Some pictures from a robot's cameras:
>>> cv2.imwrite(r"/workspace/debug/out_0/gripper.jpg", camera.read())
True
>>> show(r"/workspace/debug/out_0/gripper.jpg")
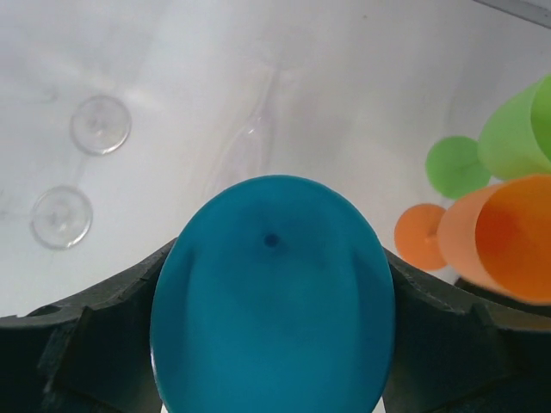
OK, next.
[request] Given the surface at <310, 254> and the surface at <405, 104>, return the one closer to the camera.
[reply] In the depth comparison of the surface at <310, 254> and the surface at <405, 104>, the closer one is the surface at <310, 254>.
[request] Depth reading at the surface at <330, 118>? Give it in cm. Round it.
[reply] In this image, the depth of the surface at <330, 118> is roughly 40 centimeters.
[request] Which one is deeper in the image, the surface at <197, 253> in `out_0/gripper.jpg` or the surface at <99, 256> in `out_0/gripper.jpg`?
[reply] Of the two, the surface at <99, 256> in `out_0/gripper.jpg` and the surface at <197, 253> in `out_0/gripper.jpg`, the farther is the surface at <99, 256> in `out_0/gripper.jpg`.
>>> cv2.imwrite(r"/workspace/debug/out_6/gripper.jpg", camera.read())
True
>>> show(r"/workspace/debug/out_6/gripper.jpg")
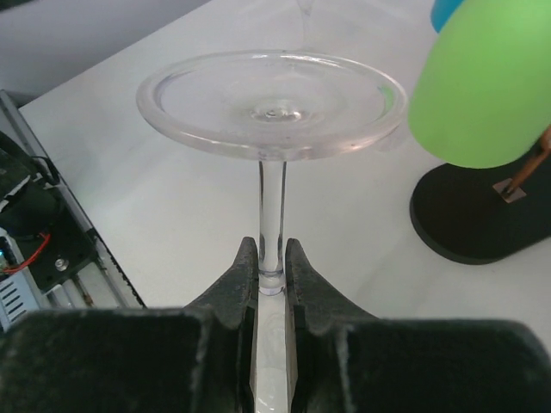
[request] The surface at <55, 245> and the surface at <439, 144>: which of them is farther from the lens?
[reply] Of the surface at <55, 245> and the surface at <439, 144>, the one farther from the camera is the surface at <55, 245>.
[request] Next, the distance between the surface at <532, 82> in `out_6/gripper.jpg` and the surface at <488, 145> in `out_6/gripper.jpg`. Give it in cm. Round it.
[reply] The straight-line distance between the surface at <532, 82> in `out_6/gripper.jpg` and the surface at <488, 145> in `out_6/gripper.jpg` is 4 centimeters.
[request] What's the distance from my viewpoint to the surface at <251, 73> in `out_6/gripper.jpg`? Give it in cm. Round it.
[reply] In camera coordinates, the surface at <251, 73> in `out_6/gripper.jpg` has a depth of 11 centimeters.
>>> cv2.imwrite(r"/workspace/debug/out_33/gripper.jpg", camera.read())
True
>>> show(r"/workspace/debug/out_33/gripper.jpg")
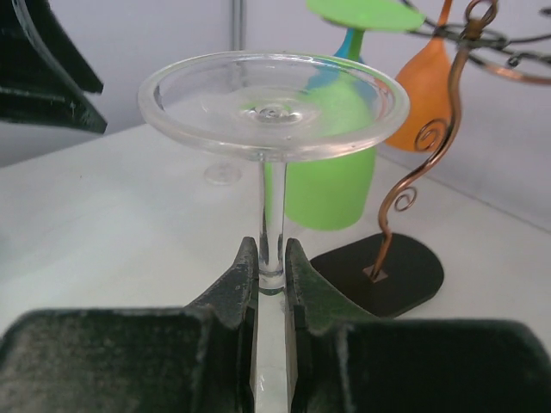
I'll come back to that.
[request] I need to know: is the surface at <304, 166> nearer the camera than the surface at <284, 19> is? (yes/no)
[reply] yes
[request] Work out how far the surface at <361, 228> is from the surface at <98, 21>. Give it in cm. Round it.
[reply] distance from the surface at <361, 228> to the surface at <98, 21> is roughly 65 centimeters
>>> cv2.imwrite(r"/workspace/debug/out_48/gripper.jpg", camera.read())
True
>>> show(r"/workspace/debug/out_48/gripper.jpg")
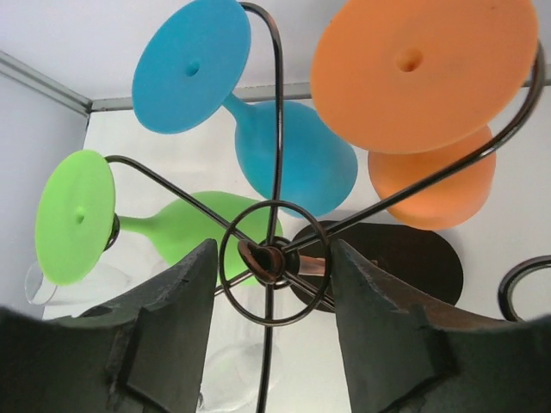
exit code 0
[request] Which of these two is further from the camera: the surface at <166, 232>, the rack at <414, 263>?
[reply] When the surface at <166, 232> and the rack at <414, 263> are compared by camera distance, the farther is the rack at <414, 263>.
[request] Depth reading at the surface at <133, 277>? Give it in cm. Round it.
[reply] Measured from the camera, the surface at <133, 277> is 58 centimeters away.
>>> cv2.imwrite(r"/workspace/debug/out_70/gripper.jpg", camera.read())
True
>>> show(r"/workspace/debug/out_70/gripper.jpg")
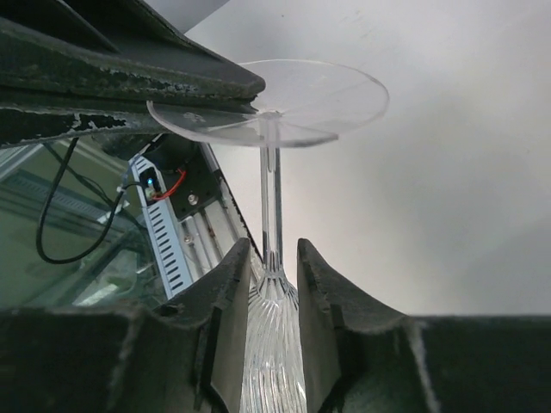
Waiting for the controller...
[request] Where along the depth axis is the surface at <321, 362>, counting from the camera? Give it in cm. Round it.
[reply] The surface at <321, 362> sits 7 centimeters from the camera.
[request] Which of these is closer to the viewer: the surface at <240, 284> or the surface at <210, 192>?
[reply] Between the surface at <240, 284> and the surface at <210, 192>, the one more in the foreground is the surface at <240, 284>.
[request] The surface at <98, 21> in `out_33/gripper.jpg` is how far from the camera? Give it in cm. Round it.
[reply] The camera sees the surface at <98, 21> in `out_33/gripper.jpg` at a depth of 67 centimeters.
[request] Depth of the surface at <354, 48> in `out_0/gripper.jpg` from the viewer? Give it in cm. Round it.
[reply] Relative to the camera, the surface at <354, 48> in `out_0/gripper.jpg` sits at a depth of 40 centimeters.
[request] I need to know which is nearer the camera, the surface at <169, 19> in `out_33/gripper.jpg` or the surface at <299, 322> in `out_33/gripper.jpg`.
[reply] Weighing the surface at <169, 19> in `out_33/gripper.jpg` against the surface at <299, 322> in `out_33/gripper.jpg` for camera distance, the nearer is the surface at <299, 322> in `out_33/gripper.jpg`.
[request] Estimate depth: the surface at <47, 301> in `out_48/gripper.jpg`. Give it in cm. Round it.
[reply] Looking through the camera, the surface at <47, 301> in `out_48/gripper.jpg` is about 36 centimeters away.
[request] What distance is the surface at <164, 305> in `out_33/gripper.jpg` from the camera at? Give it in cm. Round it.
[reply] Seen from the camera, the surface at <164, 305> in `out_33/gripper.jpg` lies at a depth of 41 centimeters.
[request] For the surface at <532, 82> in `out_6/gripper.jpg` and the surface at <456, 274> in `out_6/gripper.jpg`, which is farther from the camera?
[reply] Between the surface at <532, 82> in `out_6/gripper.jpg` and the surface at <456, 274> in `out_6/gripper.jpg`, the more distant from the lens is the surface at <456, 274> in `out_6/gripper.jpg`.
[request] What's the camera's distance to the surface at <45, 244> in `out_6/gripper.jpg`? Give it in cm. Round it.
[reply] The surface at <45, 244> in `out_6/gripper.jpg` appears at a camera distance of 40 centimeters.
